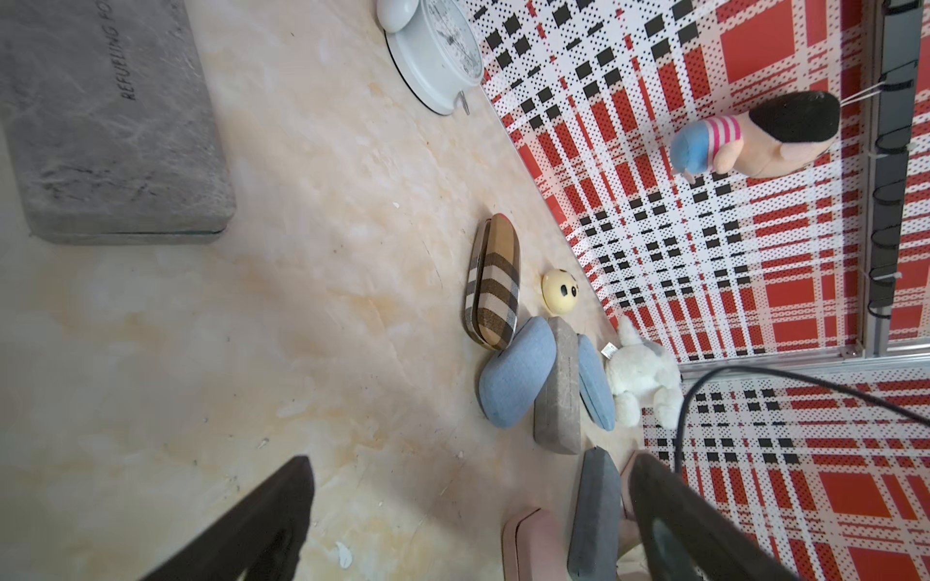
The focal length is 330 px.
How wide is the plaid case @ x=495, y=281, so I know how far to open the claw? Tell me briefly. Answer: The plaid case @ x=495, y=281: about 5.6 centimetres.
Estimate the physical length of the plaid case @ x=495, y=281 from the picture. Tell me briefly. Answer: Probably 15.0 centimetres.
Depth comparison between the plaid case @ x=495, y=281 and the grey marbled case @ x=110, y=126: which is farther? Tell me briefly. Answer: The plaid case is more distant.
